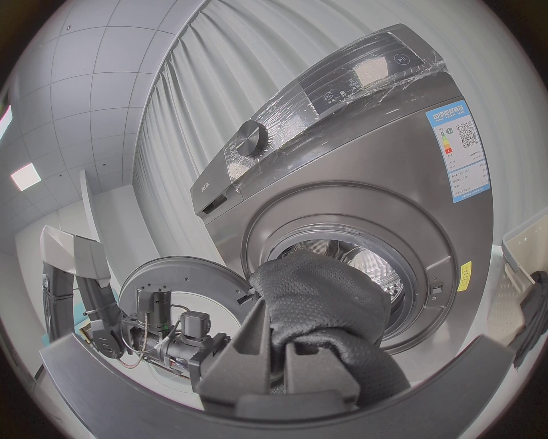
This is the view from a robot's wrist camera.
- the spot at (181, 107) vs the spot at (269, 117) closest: the spot at (269, 117)
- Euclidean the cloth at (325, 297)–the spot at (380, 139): 18 cm
